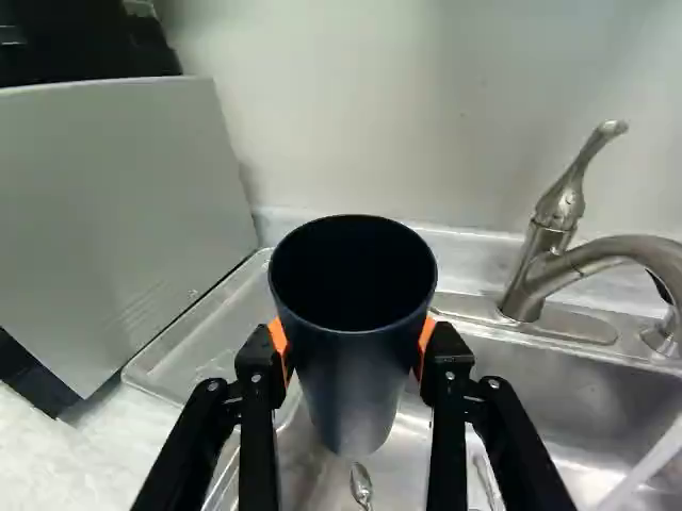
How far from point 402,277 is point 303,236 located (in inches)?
2.47

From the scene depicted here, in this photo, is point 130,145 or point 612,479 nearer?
point 130,145

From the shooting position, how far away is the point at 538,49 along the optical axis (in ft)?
0.980

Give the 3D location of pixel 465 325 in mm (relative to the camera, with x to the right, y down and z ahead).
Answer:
(173, 89, 383)

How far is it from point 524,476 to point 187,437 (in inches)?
4.79

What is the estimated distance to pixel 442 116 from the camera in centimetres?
36.9

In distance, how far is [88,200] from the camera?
0.837 feet

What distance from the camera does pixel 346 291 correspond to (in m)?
0.178

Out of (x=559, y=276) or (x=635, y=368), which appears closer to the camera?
(x=559, y=276)

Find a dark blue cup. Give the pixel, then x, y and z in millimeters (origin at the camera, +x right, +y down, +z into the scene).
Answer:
[356,393], at (3, 59, 117)

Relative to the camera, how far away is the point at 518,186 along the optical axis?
1.279ft

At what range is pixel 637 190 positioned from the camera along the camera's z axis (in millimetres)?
344

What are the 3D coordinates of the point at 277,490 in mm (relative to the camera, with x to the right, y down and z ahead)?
(-24, 74, 83)

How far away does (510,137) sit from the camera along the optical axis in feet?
1.175

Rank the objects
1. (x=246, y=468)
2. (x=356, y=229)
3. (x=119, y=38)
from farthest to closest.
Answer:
1. (x=119, y=38)
2. (x=356, y=229)
3. (x=246, y=468)

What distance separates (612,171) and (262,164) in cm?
56.4

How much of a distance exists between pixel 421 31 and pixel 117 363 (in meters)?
0.566

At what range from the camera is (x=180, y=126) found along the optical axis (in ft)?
1.099
